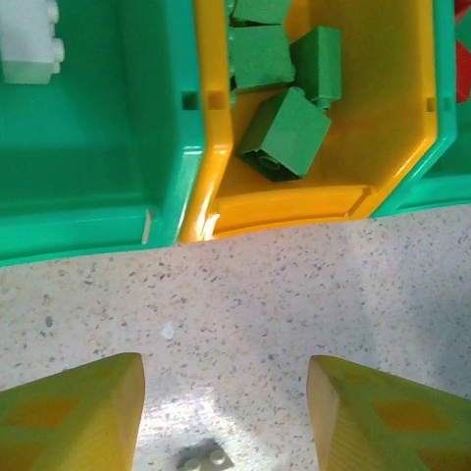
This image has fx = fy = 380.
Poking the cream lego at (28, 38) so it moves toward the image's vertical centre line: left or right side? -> left
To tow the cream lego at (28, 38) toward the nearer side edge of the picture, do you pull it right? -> no
